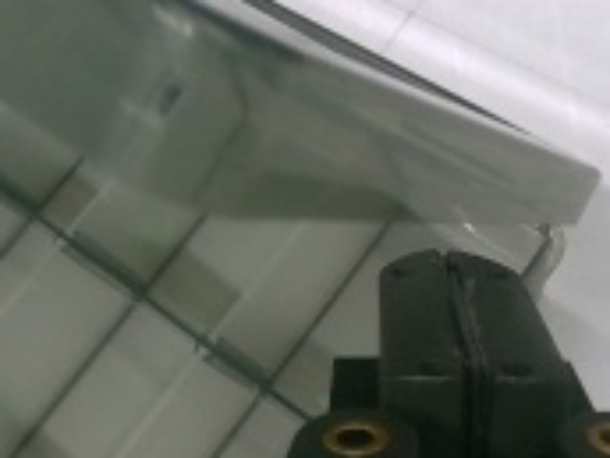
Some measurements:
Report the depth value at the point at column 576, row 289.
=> 19.4 centimeters
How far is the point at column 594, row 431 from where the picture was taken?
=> 7.0 centimeters
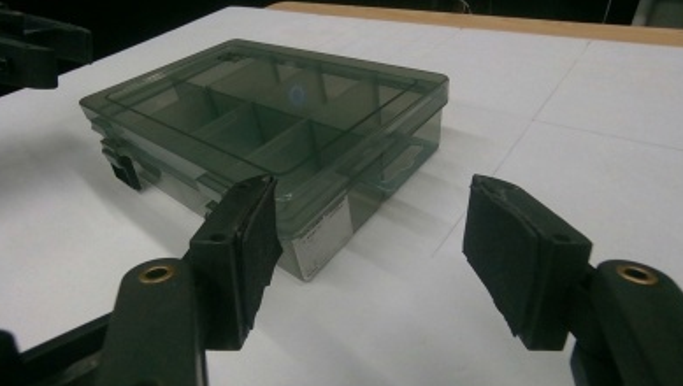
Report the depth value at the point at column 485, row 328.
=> 14.7 centimeters
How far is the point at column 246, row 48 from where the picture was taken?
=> 29.3 centimeters
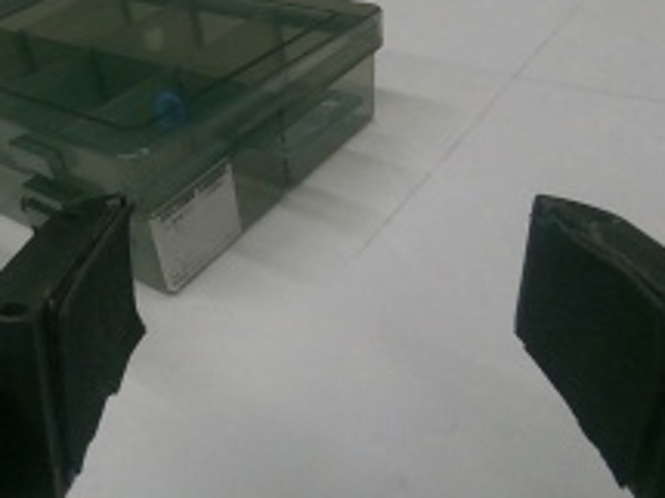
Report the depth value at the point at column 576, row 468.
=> 15.6 centimeters
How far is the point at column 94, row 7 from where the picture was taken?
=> 31.1 centimeters
